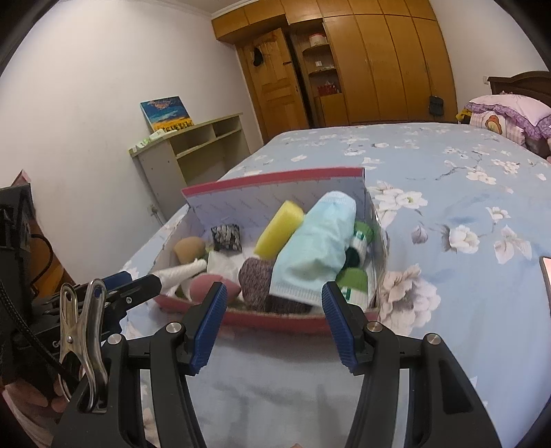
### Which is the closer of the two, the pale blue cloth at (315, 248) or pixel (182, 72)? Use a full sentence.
From the camera's viewpoint, the closer of the pale blue cloth at (315, 248) and pixel (182, 72) is the pale blue cloth at (315, 248).

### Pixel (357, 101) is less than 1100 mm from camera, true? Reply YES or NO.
NO

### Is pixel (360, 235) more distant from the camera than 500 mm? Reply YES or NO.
NO

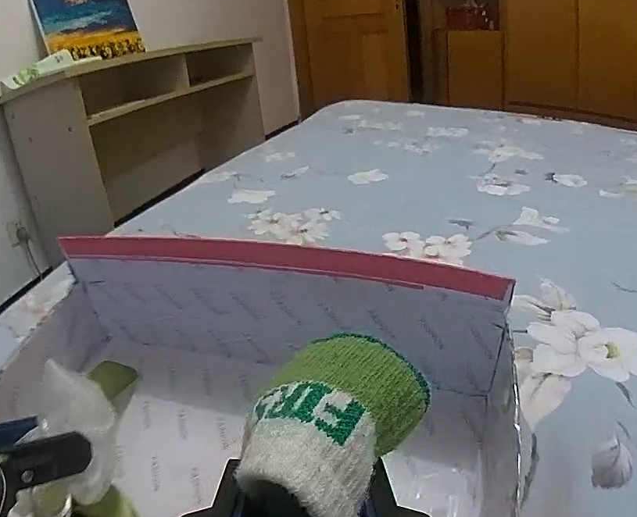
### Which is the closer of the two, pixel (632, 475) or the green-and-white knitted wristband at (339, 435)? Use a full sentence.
From the camera's viewpoint, the closer of pixel (632, 475) and the green-and-white knitted wristband at (339, 435) is the green-and-white knitted wristband at (339, 435).

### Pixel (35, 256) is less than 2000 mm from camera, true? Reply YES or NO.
YES

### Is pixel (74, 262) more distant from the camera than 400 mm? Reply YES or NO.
NO

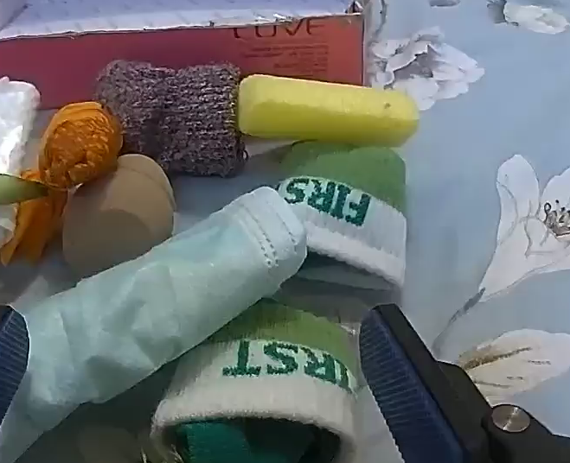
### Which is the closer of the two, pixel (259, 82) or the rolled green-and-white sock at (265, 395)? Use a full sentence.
From the camera's viewpoint, the closer of pixel (259, 82) and the rolled green-and-white sock at (265, 395) is the rolled green-and-white sock at (265, 395).

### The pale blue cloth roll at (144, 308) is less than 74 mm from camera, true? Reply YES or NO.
NO

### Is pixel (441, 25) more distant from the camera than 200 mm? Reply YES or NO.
YES

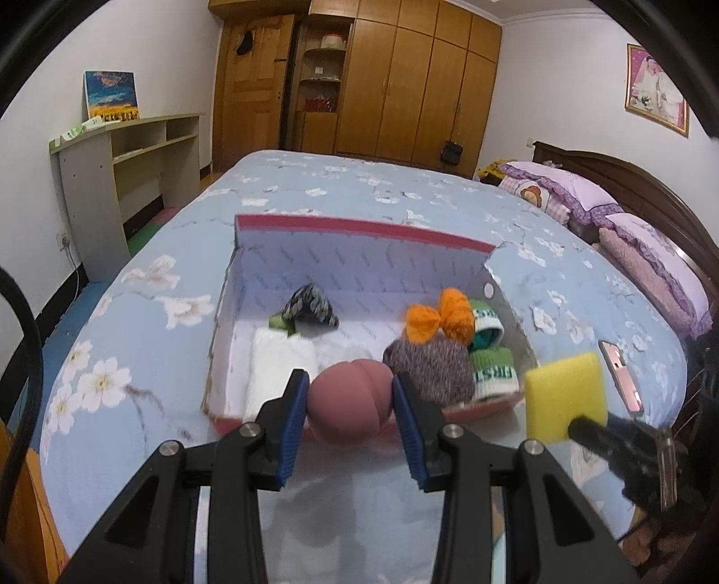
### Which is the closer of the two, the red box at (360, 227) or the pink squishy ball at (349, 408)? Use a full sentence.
From the camera's viewpoint, the closer of the red box at (360, 227) and the pink squishy ball at (349, 408) is the pink squishy ball.

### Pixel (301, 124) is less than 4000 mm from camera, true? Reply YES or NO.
YES

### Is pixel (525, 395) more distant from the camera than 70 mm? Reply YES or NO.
YES

